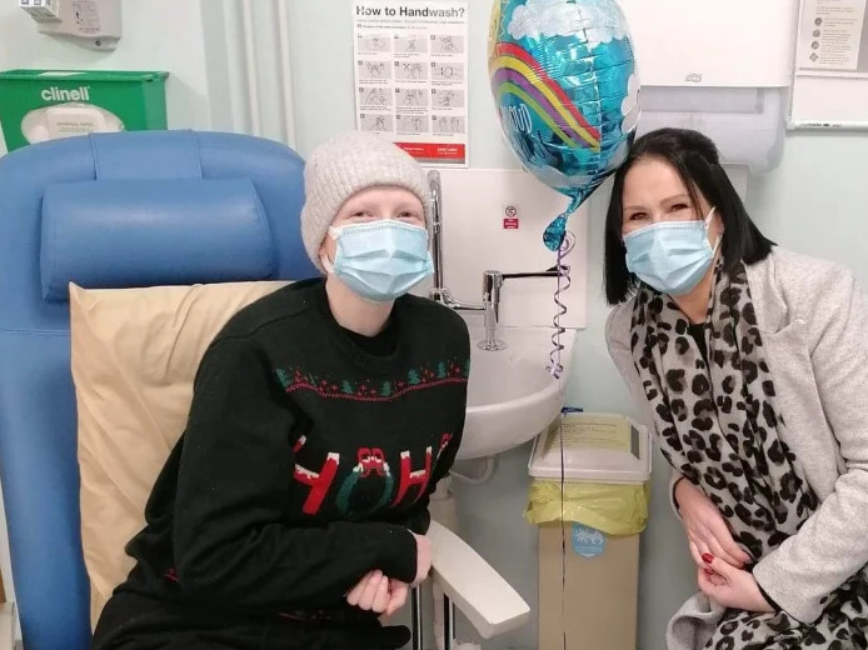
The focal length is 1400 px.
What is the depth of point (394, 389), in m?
1.943
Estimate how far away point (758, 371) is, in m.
2.040
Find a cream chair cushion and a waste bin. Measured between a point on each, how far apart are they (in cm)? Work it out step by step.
Cream chair cushion: pixel (135, 403), depth ≈ 196.3 cm
Waste bin: pixel (589, 571), depth ≈ 255.7 cm
Offset across the image ≈ 73.2 cm
Depth offset = 255.7 − 196.3 = 59.4 cm
Total distance = √(offset across the image² + depth offset²) = √(73.2² + 59.4²) = 94.3 cm
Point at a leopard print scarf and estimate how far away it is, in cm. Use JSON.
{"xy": [756, 509], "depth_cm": 214.2}
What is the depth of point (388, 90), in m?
2.569
